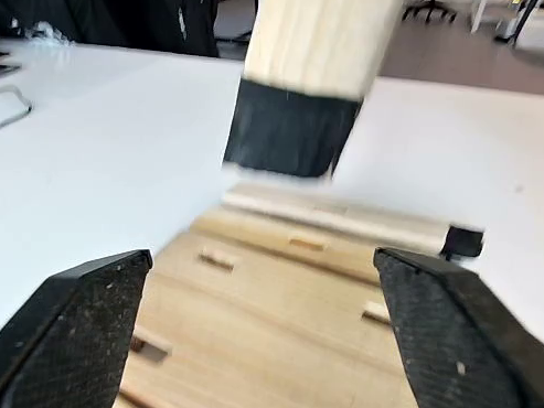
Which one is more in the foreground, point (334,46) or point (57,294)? point (57,294)
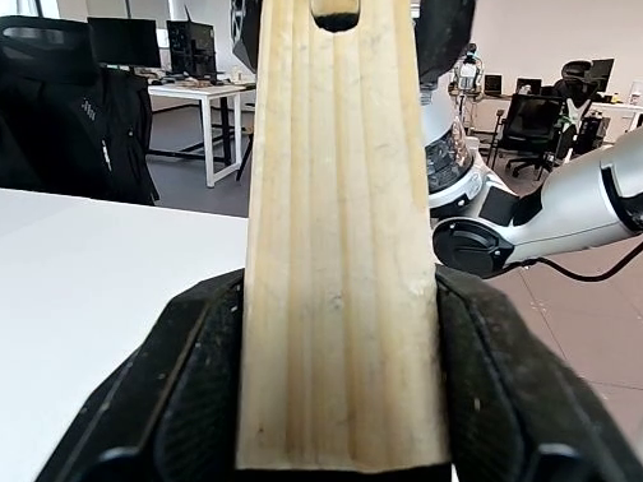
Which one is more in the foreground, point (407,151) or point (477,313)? point (477,313)
